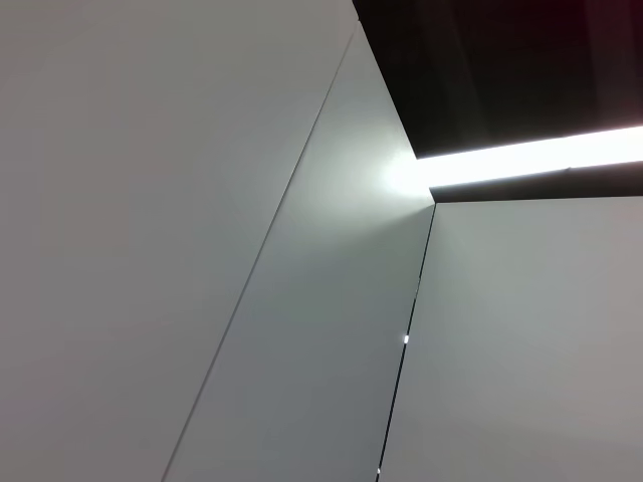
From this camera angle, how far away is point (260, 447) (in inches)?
25.12

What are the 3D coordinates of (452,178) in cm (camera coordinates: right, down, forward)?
(72.5, -34.6, 323.0)

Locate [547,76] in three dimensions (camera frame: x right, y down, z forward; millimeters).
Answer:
(948, -684, 2525)

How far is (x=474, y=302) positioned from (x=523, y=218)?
0.196m

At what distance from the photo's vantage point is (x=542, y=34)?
2.355m

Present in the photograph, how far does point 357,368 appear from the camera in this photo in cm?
85.9

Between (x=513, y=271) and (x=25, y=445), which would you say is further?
(x=513, y=271)

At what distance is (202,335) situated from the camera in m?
0.567

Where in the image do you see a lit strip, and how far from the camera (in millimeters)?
[532, 162], 2926 millimeters

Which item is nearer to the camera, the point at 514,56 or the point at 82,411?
the point at 82,411

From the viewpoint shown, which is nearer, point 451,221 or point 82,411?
point 82,411

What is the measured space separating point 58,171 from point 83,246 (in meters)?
0.057

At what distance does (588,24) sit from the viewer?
7.273 ft

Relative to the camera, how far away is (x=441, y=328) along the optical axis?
1.033m

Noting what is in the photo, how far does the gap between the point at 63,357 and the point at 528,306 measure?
756mm

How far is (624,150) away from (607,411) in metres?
1.979

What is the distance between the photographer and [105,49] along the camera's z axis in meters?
0.487

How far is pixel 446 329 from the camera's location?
40.43 inches
